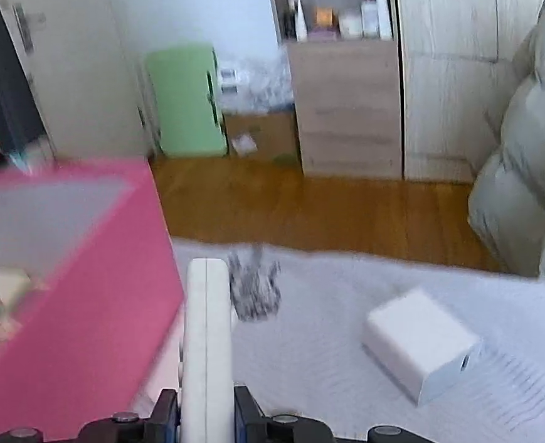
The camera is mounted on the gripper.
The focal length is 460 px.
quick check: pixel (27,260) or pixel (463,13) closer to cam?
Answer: pixel (27,260)
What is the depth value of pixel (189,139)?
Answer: 2.55 m
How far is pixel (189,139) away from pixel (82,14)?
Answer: 0.93 m
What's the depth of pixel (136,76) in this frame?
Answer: 2.40 m
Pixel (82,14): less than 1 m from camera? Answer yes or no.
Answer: no
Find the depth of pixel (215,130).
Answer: 2.48 m
